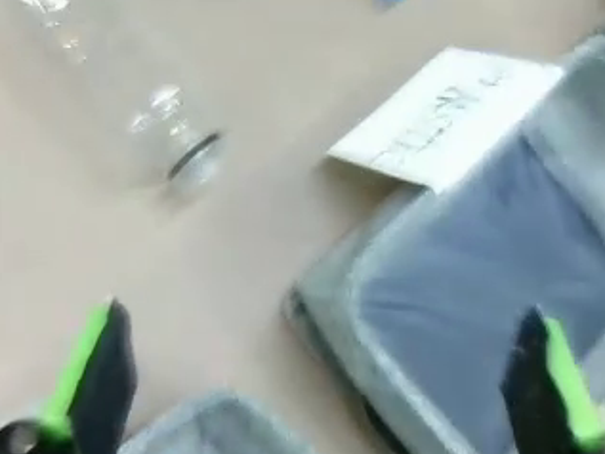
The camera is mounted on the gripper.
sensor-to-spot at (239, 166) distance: 18.2 inches
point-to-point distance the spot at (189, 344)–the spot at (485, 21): 14.1 inches
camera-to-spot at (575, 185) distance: 20.6 inches
